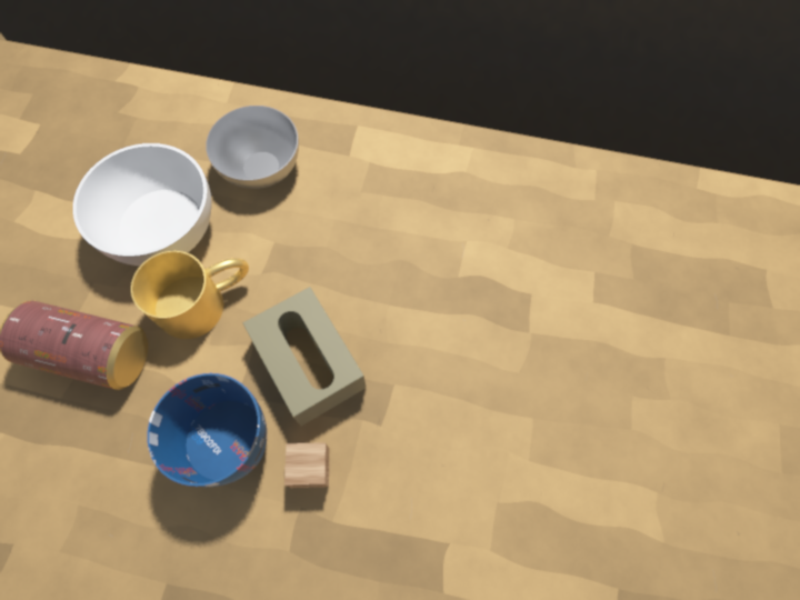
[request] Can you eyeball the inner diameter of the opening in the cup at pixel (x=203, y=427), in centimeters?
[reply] 10
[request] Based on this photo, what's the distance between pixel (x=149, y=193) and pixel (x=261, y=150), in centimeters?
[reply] 14
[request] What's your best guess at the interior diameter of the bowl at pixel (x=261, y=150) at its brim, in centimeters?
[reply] 10
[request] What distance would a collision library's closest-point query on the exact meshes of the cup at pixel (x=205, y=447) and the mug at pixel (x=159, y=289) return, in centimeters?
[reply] 7
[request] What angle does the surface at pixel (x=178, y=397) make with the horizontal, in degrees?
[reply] 86
